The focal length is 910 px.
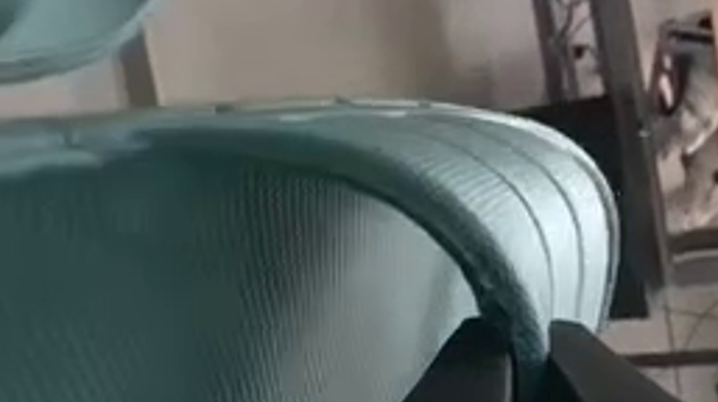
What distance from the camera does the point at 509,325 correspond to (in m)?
0.098

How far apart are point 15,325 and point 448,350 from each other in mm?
69

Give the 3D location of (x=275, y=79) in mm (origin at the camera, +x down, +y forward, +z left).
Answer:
(-262, 1995, 175)

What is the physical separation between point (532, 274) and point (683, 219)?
2817 mm

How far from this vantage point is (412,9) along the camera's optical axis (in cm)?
256.9

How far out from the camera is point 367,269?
142mm

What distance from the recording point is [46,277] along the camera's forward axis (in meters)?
0.134

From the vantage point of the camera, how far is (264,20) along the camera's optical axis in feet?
6.506

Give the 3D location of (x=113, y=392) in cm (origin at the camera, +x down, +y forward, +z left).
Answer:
(2.7, 13.4, 3.4)

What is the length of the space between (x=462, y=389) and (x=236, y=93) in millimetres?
1828

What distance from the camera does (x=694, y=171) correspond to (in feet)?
8.704

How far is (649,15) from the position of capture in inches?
105.24

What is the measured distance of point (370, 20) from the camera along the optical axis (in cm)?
236.6

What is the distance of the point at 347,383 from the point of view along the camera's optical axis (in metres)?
0.143

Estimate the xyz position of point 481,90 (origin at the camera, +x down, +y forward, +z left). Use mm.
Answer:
(-352, 2890, -397)

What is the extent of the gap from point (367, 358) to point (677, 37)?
106.63 inches
